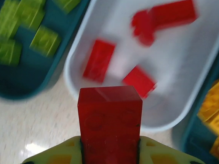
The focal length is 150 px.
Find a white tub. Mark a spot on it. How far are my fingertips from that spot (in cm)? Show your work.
Where the fingertips would meet: pixel (110, 145), depth: about 9.3 cm
White tub: pixel (76, 79), depth: about 20.3 cm
Ahead = object depth - fingertip depth = 20.3 - 9.3 = 11.0 cm
Right of the fingertips: about -4.6 cm
Down from the fingertips: about -4.9 cm
Distance = sqrt(ahead^2 + right^2 + down^2) = sqrt(11.0^2 + (-4.6)^2 + (-4.9)^2) = 12.9 cm
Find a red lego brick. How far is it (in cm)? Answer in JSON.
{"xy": [110, 123], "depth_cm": 7.3}
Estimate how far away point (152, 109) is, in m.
0.243
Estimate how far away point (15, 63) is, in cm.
24.0
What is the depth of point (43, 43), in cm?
22.8
